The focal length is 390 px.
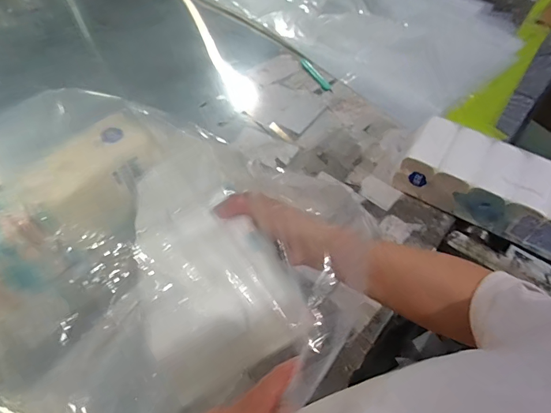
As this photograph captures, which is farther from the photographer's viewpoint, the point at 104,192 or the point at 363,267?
the point at 104,192

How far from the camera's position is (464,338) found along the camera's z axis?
36.8 centimetres

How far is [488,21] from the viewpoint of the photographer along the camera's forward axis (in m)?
1.11

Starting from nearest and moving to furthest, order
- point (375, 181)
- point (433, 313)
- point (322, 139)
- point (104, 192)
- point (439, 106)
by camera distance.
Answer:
point (433, 313), point (104, 192), point (375, 181), point (322, 139), point (439, 106)

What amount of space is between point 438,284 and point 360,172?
45.8 centimetres

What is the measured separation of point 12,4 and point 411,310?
130.1 cm

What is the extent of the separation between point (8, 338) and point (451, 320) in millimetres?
661

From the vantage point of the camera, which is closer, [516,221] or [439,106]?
[516,221]

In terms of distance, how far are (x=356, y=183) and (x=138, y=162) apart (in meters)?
0.40

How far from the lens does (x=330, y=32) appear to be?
1039 mm

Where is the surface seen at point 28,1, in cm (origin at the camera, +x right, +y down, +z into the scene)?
(-67.9, -56.2, 115.1)

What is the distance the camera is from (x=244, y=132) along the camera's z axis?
862 millimetres

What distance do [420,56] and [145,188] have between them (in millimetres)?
749

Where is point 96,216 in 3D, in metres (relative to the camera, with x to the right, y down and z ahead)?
(-0.280, 0.017, 0.627)

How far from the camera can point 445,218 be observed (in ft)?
2.40

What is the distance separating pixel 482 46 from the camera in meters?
1.05

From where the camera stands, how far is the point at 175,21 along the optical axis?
3.671ft

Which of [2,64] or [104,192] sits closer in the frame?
[104,192]

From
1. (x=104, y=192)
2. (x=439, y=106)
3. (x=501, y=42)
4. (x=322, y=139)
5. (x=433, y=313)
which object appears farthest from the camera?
(x=501, y=42)

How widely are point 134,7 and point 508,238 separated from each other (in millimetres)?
1148

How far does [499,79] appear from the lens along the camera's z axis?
962mm

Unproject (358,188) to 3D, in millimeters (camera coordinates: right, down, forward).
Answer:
(166, -34, 766)

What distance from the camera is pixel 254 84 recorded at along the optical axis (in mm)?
973
